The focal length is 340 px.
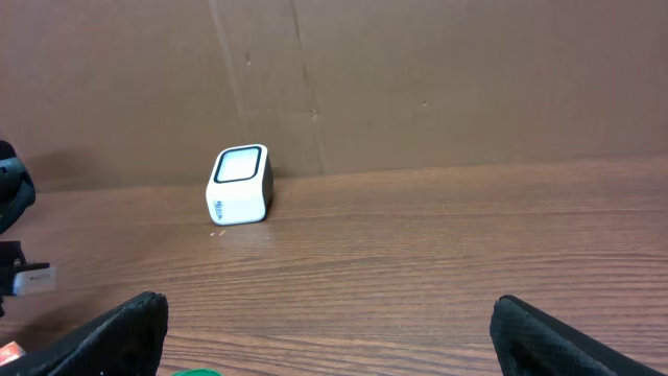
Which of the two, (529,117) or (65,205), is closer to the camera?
(529,117)

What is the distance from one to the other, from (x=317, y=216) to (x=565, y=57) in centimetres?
44.0

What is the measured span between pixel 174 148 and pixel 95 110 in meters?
0.195

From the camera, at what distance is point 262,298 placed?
37.3cm

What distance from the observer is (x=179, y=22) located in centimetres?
59.5

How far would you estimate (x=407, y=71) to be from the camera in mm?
552

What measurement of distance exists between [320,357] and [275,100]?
17.97 inches

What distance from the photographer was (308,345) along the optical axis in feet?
1.012

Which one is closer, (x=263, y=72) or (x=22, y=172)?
(x=22, y=172)

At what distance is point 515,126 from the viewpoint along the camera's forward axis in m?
0.558

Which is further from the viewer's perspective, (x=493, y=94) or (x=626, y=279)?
(x=493, y=94)

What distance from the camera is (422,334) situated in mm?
301

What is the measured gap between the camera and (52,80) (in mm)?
713

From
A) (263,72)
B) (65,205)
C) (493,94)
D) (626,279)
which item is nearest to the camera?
(626,279)

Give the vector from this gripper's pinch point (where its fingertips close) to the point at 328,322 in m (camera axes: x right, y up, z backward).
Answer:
(-0.003, -0.097, -0.234)

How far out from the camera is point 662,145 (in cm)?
52.7

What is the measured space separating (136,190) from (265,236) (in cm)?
42.8

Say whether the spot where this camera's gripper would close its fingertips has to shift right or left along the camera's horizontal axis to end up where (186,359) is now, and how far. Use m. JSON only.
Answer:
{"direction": "left", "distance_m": 0.135}

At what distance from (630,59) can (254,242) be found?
0.603 metres

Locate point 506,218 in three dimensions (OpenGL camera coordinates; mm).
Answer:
(229, -42, -440)

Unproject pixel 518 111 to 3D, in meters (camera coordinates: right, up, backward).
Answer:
(0.304, 0.123, -0.546)

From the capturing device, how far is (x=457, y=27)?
0.510 m

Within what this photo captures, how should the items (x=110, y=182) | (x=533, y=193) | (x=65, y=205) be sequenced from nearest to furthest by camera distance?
(x=533, y=193), (x=65, y=205), (x=110, y=182)

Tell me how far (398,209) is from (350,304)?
0.196 metres

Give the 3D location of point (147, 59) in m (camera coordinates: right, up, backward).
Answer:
(-0.350, 0.243, -0.640)

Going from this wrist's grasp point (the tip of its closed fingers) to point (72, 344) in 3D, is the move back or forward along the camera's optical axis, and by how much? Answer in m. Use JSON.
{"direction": "back", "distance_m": 0.031}

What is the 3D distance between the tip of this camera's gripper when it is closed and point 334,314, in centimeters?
26.0
